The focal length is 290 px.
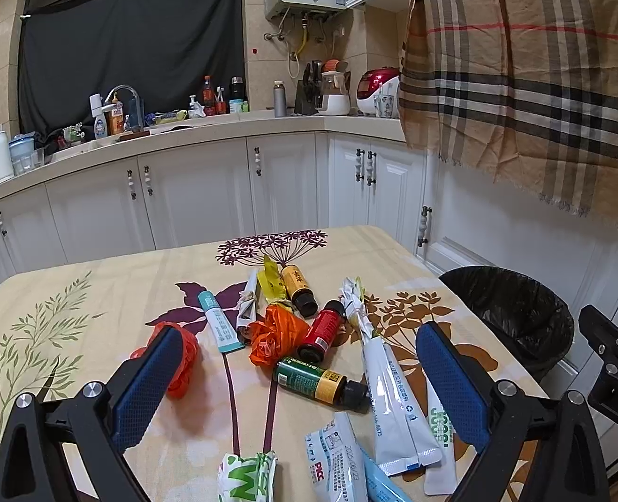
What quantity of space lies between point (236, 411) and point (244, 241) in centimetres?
29.8

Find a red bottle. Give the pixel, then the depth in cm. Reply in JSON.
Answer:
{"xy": [323, 330], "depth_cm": 24.3}

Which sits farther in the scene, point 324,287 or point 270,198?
point 270,198

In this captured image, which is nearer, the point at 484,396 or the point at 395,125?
the point at 484,396

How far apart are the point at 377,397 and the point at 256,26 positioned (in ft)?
6.070

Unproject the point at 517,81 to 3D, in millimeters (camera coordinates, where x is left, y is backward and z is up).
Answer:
(-386, -351, 306)

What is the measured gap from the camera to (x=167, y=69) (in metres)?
1.277

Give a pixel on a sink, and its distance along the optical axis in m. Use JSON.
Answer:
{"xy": [134, 134], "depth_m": 0.946}

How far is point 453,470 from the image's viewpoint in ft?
0.430

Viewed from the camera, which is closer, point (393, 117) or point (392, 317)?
point (392, 317)

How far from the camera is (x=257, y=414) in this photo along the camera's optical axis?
190mm

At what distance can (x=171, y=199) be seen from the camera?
3.437ft

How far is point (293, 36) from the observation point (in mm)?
1367

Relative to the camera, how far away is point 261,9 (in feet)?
4.075

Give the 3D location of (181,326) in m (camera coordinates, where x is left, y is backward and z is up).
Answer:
(0.134, -0.276, -0.080)

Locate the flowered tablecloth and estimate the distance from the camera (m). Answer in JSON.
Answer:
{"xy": [60, 308], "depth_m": 0.283}

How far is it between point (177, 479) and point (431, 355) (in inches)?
7.07

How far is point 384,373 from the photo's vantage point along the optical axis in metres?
0.188

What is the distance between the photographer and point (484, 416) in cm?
5.9

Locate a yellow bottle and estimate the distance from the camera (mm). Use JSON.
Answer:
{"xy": [298, 287], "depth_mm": 302}

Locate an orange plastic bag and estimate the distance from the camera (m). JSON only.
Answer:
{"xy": [270, 340], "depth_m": 0.216}

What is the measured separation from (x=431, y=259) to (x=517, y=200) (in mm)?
339

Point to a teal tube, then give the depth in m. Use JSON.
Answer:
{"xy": [219, 320], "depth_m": 0.272}
